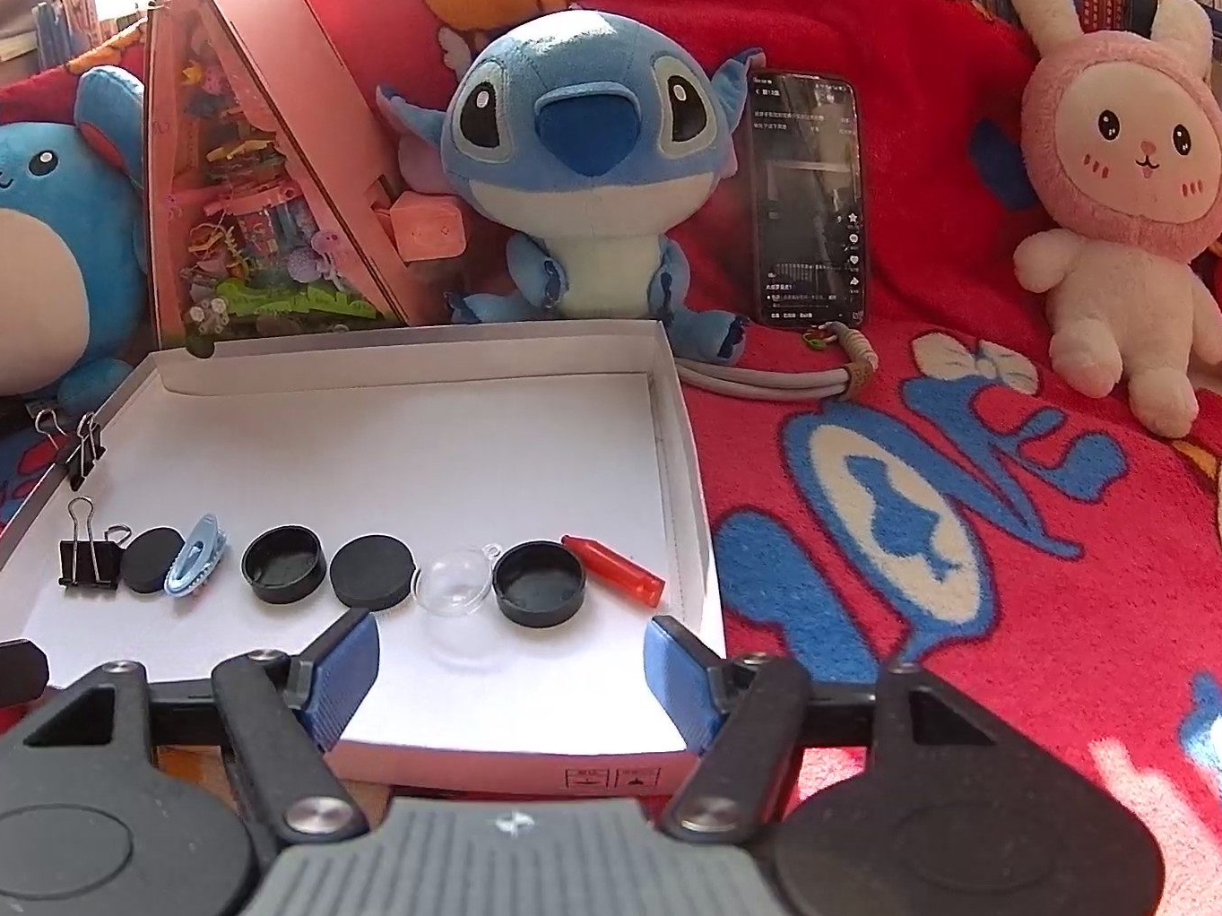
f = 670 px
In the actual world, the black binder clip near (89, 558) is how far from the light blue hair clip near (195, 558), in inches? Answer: I'd say 2.3 inches.
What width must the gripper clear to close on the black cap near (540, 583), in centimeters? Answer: It's about 3.4 centimeters across.
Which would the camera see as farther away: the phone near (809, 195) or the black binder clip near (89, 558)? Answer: The more distant is the phone.
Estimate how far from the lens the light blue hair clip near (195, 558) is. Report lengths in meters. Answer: Close to 0.256 meters.
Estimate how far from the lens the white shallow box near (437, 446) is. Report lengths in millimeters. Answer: The white shallow box near (437, 446) sits about 315 millimeters away.
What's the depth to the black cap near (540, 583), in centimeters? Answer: Looks like 24.1 centimeters.
